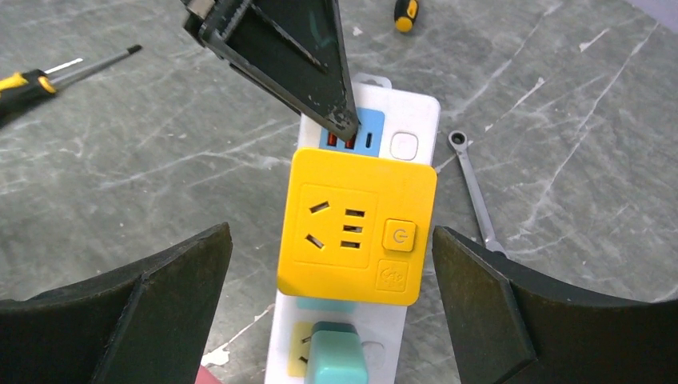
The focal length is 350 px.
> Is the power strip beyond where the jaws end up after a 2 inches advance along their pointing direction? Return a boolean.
True
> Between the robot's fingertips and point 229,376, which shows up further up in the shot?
The robot's fingertips.
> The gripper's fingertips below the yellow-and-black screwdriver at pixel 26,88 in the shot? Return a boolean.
True.
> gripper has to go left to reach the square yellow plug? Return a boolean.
False
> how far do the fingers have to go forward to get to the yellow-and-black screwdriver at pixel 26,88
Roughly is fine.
About 9 inches.
